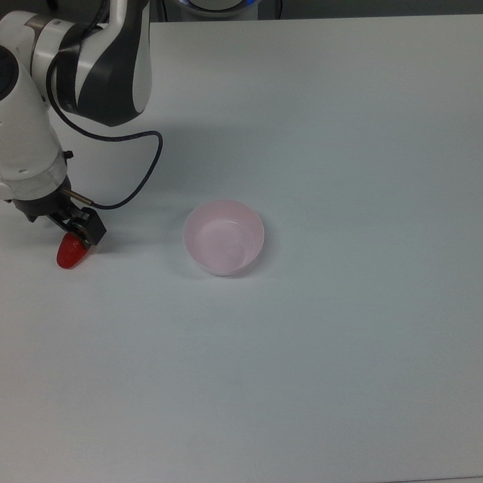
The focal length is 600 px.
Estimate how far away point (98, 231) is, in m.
0.827
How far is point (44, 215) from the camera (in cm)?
75.8
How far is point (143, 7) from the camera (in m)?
0.646
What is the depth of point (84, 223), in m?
0.781
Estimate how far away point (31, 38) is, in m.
0.623
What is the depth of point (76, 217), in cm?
78.6
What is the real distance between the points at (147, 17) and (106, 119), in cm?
12.1
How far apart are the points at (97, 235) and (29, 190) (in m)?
0.151
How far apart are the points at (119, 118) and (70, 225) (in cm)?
21.9
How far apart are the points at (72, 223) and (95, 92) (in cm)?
24.3
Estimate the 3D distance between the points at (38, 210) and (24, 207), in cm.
1.7
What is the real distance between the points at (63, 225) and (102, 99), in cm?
23.5
